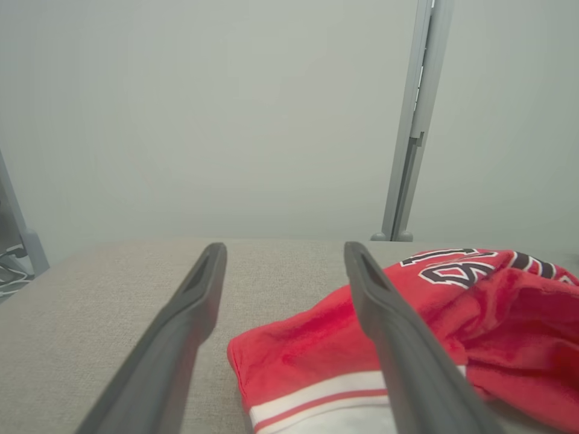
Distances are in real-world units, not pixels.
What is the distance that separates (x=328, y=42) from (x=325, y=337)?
61.1cm

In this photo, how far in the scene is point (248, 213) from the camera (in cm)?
77.7

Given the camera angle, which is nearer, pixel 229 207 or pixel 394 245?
pixel 394 245

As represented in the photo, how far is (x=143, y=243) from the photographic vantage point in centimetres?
47.0

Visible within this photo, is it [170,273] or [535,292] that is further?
[170,273]

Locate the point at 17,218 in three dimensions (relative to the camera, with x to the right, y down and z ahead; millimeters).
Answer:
(-718, 4, 770)

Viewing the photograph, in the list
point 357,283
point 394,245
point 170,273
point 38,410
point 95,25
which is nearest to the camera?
point 357,283

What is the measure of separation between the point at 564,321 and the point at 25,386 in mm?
401

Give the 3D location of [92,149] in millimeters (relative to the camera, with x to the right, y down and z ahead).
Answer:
(-465, -159, 697)

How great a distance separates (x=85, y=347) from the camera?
0.27 metres

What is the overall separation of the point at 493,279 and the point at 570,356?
6.8 cm

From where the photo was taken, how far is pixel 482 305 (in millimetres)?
205

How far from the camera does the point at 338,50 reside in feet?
2.05

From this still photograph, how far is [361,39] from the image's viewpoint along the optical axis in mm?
616

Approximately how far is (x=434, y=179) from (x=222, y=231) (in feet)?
1.85

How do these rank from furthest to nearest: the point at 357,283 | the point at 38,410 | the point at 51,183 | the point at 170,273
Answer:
the point at 51,183, the point at 170,273, the point at 38,410, the point at 357,283

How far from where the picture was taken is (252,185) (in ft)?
2.45

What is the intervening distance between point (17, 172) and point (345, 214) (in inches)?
32.53

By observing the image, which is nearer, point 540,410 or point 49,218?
point 540,410

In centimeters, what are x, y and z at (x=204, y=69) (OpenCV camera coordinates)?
(-18.1, -31.8, 63.3)

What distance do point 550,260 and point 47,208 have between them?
3.500 ft

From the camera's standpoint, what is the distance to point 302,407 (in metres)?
0.19

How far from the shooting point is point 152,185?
74.0cm
